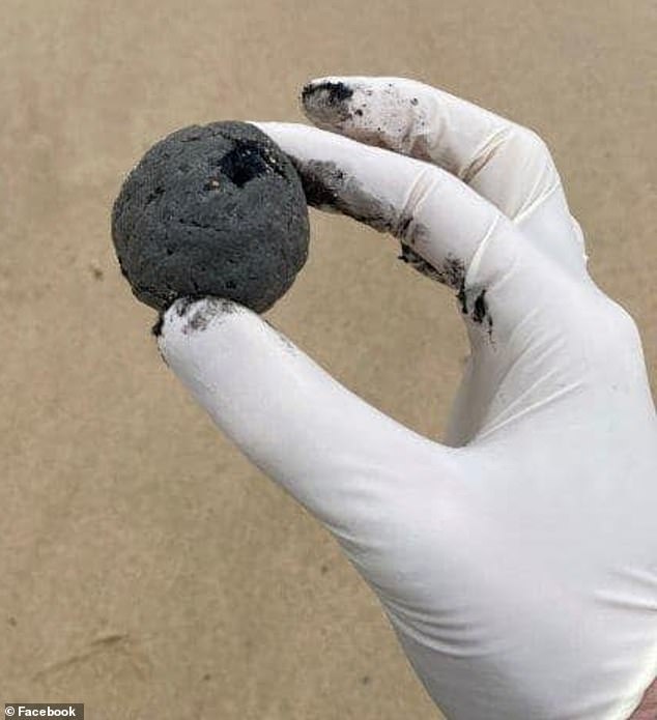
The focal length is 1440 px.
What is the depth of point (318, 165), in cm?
33.6
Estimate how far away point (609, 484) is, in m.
0.318
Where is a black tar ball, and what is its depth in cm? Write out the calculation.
Location: (211, 218)
Endpoints: (114, 240), (305, 199)
Apparent span = sqrt((305 - 114)**2 + (240 - 199)**2) = 195 px
Actual span ~ 4.1 cm
Depth = focal length * actual span / apparent span = 1440 * 4.1 / 195 = 30.3 cm
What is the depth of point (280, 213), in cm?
30.3
